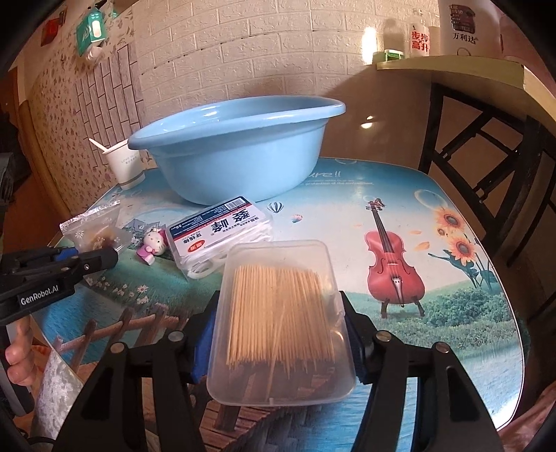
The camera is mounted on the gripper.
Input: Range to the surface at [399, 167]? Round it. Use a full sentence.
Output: The estimated depth of the surface at [399, 167] from the camera is 28 centimeters.
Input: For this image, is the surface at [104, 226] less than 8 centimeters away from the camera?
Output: No
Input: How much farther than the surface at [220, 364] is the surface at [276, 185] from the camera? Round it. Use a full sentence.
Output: The depth of the surface at [276, 185] exceeds that of the surface at [220, 364] by 12 centimeters.
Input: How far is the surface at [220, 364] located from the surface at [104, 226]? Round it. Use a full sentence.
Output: The actual distance between the surface at [220, 364] and the surface at [104, 226] is close to 16 centimeters.
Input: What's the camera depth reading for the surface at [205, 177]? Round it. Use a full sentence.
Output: Seen from the camera, the surface at [205, 177] lies at a depth of 17 centimeters.
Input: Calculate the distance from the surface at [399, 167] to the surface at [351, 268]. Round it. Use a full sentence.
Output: Measured in 3D, the distance from the surface at [399, 167] to the surface at [351, 268] is 24 centimeters.
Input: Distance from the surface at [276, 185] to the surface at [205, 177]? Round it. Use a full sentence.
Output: As the crow flies, the surface at [205, 177] to the surface at [276, 185] is 7 centimeters.
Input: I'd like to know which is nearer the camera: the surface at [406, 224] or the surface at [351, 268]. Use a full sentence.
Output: Looking at the surface at [406, 224] and the surface at [351, 268], what sits nearer the lens is the surface at [351, 268].
